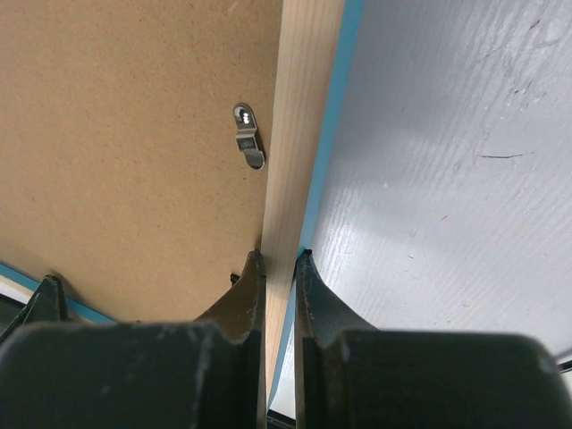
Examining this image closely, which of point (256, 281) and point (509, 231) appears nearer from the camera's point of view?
point (256, 281)

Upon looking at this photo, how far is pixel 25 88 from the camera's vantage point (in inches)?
6.17

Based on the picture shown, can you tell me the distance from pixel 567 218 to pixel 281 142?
0.393 ft

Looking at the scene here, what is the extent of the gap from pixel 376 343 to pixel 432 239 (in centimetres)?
14.8

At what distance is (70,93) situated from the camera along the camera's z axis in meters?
0.151

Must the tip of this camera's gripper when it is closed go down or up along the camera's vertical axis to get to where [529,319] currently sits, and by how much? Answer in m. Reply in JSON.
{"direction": "down", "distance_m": 0.039}

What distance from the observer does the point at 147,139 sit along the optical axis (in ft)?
0.506

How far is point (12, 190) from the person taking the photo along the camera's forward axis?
21.7 centimetres

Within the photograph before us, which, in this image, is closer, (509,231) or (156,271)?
(509,231)

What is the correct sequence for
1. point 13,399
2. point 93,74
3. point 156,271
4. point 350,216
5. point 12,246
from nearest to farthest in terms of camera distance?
point 13,399, point 93,74, point 350,216, point 156,271, point 12,246

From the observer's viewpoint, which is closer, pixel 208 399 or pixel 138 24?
pixel 208 399

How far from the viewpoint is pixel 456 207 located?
5.90 inches

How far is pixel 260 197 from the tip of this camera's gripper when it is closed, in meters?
0.027

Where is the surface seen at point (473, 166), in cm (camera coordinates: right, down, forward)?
(7.4, -1.8, 13.6)

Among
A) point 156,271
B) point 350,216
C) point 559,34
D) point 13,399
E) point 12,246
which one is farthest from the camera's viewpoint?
point 12,246

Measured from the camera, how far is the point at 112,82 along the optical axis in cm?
14.0

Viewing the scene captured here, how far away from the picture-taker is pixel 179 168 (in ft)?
0.520

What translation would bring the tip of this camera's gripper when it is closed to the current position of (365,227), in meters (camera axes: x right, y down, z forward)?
(0.041, -0.010, 0.024)

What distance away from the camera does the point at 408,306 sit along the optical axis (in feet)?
0.664

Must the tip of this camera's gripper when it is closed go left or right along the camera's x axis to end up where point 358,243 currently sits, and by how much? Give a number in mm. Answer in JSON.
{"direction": "right", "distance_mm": 40}

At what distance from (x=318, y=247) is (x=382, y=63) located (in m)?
0.102

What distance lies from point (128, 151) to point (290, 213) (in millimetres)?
90

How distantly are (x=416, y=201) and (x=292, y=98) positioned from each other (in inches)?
3.22

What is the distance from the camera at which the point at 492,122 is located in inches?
4.86

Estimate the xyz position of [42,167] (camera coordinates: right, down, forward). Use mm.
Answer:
(-138, -25, 193)

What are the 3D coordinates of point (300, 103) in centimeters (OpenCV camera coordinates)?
(0.4, -3.3, 10.3)

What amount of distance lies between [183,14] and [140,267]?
0.540ft
